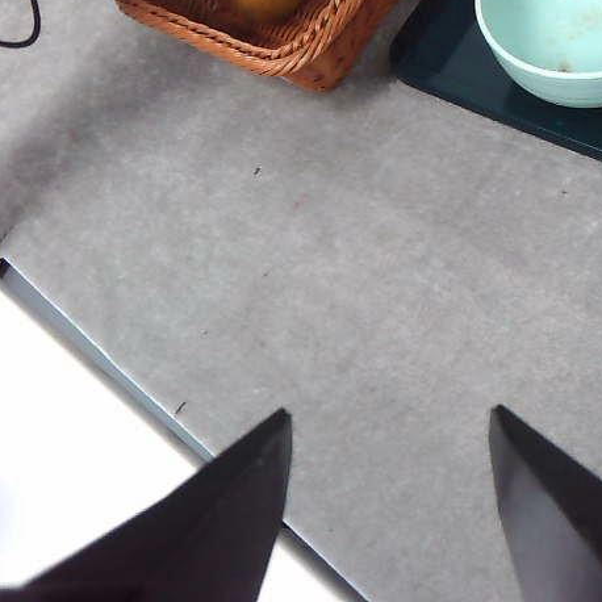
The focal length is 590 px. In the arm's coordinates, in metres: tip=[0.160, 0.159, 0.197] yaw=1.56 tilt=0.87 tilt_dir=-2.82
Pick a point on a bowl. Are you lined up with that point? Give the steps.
Bowl: pixel (600, 29)
Where the gripper would land, going straight down: (523, 503)
Gap right in the picture ~ 0.069 m
Gap up in the picture ~ 0.256 m
Picture right, in the arm's axes = (cos(yaw), sin(yaw)) = (cos(1.56), sin(1.56)) = (0.011, 1.000)
Picture up, in the arm's axes = (-sin(yaw), cos(yaw)) = (-1.000, 0.011)
Move = gap right * picture right + gap up * picture up = 0.069 * (0.011, 1.000) + 0.256 * (-1.000, 0.011) = (-0.255, 0.072) m
Target = tip + move = (0.160, 0.159) + (-0.255, 0.072) = (-0.095, 0.231) m
Distance to move = sqrt((-0.255)**2 + 0.072**2) = 0.265 m
Lined up (within 0.02 m)? 0.265 >= 0.02, so no
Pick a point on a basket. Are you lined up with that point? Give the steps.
Basket: pixel (312, 42)
Where the gripper would land, going straight down: (523, 503)
Gap right in the picture ~ -0.085 m
Gap up in the picture ~ 0.239 m
Picture right, in the arm's axes = (cos(yaw), sin(yaw)) = (cos(1.56), sin(1.56)) = (0.011, 1.000)
Picture up, in the arm's axes = (-sin(yaw), cos(yaw)) = (-1.000, 0.011)
Move = gap right * picture right + gap up * picture up = -0.085 * (0.011, 1.000) + 0.239 * (-1.000, 0.011) = (-0.240, -0.082) m
Target = tip + move = (0.160, 0.159) + (-0.240, -0.082) = (-0.080, 0.077) m
Distance to move = sqrt((-0.240)**2 + (-0.082)**2) = 0.254 m
Lined up (within 0.02 m)? 0.254 >= 0.02, so no
